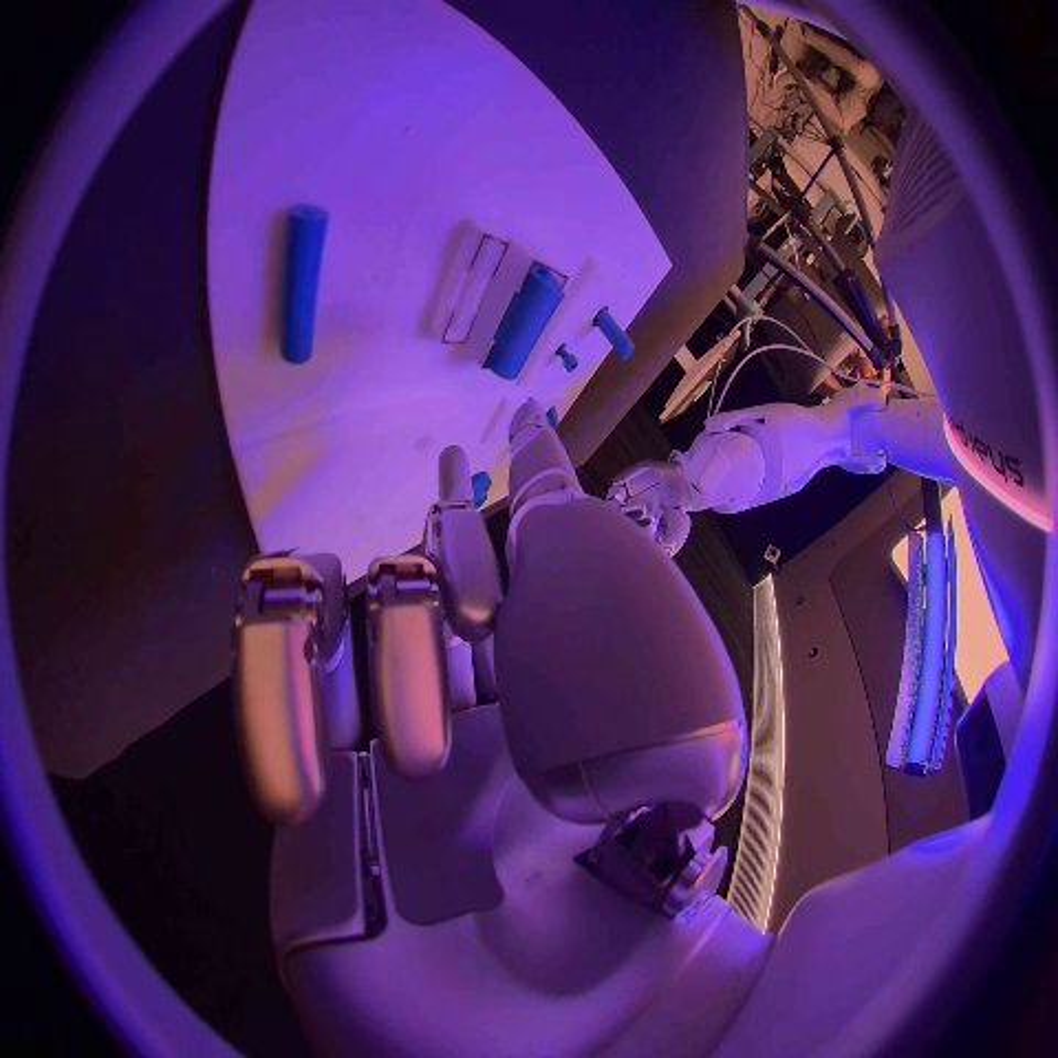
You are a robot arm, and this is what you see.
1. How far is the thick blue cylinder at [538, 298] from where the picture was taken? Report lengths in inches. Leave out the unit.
5.8
